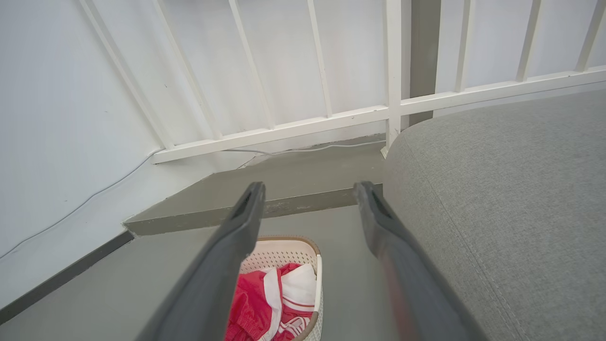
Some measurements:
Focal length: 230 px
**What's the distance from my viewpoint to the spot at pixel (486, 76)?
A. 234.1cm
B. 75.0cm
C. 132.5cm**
B

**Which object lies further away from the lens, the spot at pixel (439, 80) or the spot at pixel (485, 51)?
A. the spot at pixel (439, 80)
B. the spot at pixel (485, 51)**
A

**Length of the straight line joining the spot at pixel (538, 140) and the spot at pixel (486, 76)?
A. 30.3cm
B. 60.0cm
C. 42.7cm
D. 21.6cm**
B

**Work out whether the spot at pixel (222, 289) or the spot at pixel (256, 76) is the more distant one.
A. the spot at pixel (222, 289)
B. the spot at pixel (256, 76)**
B

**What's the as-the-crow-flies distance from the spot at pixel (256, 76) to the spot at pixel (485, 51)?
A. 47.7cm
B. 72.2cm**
B

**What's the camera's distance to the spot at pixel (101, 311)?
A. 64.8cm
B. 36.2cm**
A

